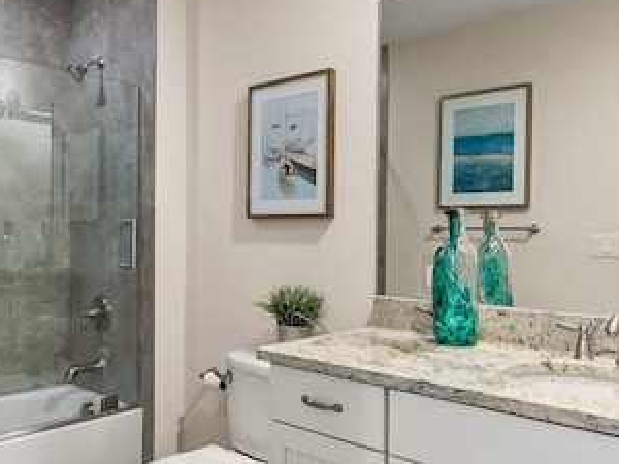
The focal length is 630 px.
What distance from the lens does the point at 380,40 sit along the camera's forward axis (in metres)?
2.10

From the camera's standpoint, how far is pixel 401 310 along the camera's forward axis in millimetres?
2039

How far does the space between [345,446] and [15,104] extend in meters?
2.17

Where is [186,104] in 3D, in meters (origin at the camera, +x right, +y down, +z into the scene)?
(-0.54, -0.57, 2.82)

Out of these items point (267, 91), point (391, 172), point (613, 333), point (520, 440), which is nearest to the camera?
point (520, 440)

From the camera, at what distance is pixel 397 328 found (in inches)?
80.3

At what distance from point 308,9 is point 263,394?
141 centimetres

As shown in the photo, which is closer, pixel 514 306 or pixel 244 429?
pixel 514 306

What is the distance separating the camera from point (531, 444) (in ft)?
3.94

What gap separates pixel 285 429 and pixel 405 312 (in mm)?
600

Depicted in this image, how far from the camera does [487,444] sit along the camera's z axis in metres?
1.26

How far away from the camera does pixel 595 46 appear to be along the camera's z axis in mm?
1695

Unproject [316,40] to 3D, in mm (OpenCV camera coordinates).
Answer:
(28, -697, 2308)

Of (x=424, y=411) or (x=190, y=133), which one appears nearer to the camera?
(x=424, y=411)

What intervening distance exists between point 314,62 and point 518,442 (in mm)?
1548

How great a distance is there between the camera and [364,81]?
2145 mm

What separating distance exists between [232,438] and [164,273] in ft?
2.67

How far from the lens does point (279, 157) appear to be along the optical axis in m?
2.40

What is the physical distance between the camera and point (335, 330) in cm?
223

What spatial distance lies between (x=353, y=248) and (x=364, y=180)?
0.24 metres

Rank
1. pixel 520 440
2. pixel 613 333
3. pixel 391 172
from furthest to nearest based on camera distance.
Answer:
pixel 391 172
pixel 613 333
pixel 520 440

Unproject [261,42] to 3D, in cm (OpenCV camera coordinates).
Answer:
(-19, -75, 251)

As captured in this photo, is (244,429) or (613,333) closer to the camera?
(613,333)
